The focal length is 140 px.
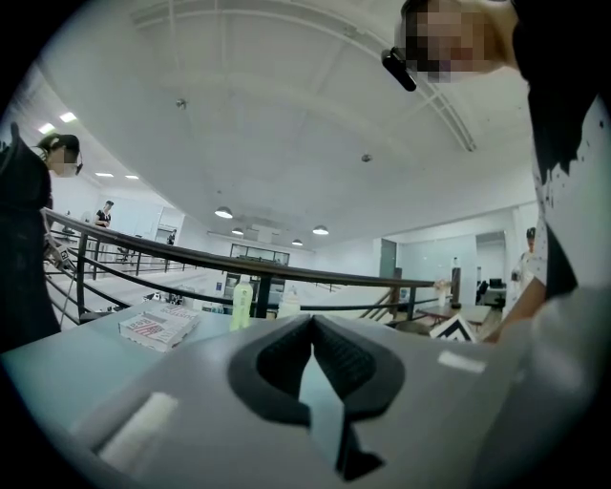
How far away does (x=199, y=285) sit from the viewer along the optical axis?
18.684ft

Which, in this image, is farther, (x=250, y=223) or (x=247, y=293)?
(x=250, y=223)

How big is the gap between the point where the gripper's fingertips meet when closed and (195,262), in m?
0.82

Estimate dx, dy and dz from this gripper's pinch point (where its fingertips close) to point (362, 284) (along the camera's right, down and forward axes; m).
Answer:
(0.388, 0.245, 0.907)

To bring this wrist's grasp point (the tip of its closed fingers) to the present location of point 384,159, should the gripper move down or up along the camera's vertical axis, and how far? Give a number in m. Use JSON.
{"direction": "up", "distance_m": 1.965}

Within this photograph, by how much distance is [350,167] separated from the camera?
3.24 m

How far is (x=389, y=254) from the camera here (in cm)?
465.0

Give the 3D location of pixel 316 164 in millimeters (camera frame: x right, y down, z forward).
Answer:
(183, -1979, 3319)

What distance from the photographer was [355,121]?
204.7cm

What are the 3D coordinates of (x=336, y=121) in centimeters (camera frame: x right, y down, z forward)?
(49.4, -221.1, 211.7)

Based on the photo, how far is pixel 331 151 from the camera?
284.9 cm

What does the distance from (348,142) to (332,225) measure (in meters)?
3.82

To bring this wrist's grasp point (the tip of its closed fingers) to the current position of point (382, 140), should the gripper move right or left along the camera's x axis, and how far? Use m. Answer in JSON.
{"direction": "right", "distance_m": 1.440}

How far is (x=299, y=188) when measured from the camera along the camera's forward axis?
4370mm

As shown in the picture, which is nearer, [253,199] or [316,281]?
[316,281]

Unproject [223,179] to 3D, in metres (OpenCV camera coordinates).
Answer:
(-2.743, -2.098, 4.018)

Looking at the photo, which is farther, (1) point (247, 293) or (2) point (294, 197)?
(2) point (294, 197)

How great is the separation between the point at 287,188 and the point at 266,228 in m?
2.63

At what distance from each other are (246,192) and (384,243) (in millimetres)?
5145

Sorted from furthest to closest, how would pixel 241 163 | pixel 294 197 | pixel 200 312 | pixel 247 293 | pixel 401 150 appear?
pixel 294 197, pixel 241 163, pixel 401 150, pixel 200 312, pixel 247 293

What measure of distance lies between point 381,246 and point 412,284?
3564mm

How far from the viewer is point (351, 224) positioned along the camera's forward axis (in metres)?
5.05

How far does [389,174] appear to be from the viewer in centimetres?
318.7

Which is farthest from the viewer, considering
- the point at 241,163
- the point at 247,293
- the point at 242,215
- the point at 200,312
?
the point at 242,215

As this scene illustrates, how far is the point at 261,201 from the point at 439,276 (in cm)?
672.7

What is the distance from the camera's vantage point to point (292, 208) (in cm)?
567.3

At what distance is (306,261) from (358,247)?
262.4cm
